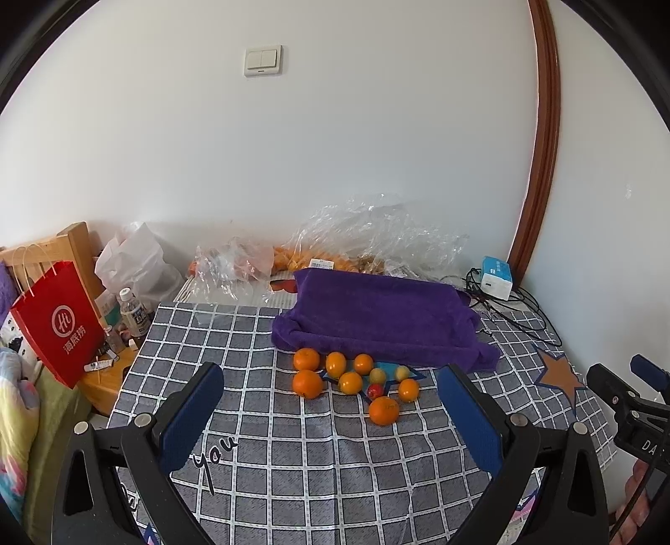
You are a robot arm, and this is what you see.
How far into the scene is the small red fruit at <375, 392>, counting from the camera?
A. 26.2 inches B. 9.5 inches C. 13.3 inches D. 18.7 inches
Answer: C
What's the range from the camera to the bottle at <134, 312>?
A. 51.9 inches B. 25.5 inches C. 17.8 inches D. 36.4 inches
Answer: C
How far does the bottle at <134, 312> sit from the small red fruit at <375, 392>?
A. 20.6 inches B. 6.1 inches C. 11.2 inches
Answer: A
